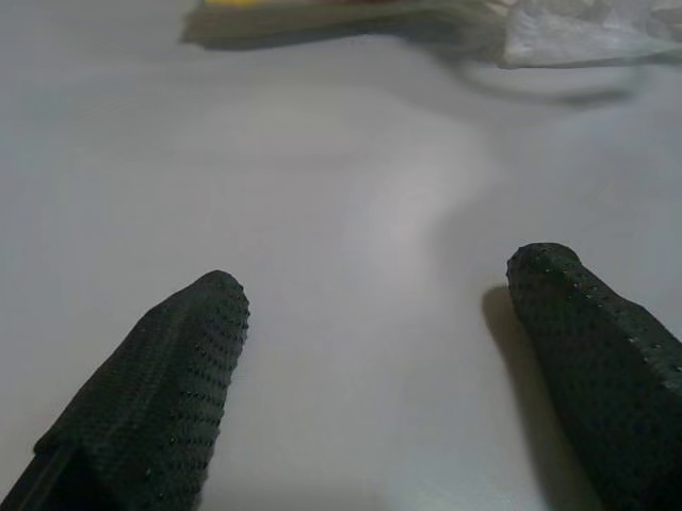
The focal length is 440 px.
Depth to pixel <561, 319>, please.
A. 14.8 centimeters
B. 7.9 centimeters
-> B
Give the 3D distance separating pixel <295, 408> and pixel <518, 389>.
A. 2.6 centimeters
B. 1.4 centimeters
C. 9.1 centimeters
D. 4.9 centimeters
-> D
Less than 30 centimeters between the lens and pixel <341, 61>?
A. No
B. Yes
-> B
